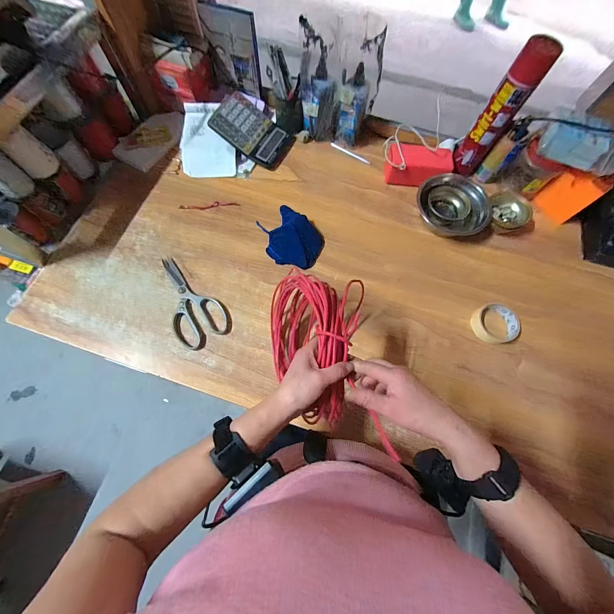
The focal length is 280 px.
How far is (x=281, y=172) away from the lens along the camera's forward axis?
73.0 centimetres

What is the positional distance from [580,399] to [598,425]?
0.053 metres

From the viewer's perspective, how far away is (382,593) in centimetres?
17.4

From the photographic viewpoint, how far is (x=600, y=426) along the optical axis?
0.542m

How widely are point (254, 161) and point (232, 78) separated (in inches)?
9.80

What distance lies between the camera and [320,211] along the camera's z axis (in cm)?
67.9

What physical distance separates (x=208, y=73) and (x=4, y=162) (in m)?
0.497

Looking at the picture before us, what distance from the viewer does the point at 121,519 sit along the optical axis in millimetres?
259

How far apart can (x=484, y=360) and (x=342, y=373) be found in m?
0.405

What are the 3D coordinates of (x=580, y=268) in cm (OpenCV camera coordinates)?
(66.0, -9.4, 67.0)

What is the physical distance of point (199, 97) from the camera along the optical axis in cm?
72.3

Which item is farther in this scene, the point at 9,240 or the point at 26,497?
the point at 26,497

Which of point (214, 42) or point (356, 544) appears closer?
point (356, 544)

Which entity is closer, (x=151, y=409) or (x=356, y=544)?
(x=356, y=544)

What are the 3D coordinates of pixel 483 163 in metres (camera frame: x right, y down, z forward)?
(0.453, -0.368, 0.711)

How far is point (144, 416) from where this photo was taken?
49.24 inches

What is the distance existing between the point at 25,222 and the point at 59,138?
0.199m

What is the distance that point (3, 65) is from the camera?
1.645 ft

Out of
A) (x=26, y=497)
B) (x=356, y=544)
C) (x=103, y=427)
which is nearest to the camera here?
(x=356, y=544)

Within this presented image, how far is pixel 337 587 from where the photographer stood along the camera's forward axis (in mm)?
172

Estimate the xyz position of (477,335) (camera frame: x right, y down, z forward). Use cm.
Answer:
(36.5, 6.1, 59.6)

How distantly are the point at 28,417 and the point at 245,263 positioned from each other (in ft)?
4.509

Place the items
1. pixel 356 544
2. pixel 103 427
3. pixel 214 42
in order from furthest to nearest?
pixel 103 427
pixel 214 42
pixel 356 544
